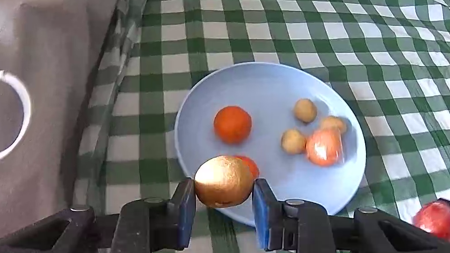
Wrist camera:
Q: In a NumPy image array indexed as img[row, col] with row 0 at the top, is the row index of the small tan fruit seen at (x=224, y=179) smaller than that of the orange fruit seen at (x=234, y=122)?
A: no
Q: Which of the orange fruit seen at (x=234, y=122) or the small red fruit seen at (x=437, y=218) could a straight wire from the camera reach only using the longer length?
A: the orange fruit
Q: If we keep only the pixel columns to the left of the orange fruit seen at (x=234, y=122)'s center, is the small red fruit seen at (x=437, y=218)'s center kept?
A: no
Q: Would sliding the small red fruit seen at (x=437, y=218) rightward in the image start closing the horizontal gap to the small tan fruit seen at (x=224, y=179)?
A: no
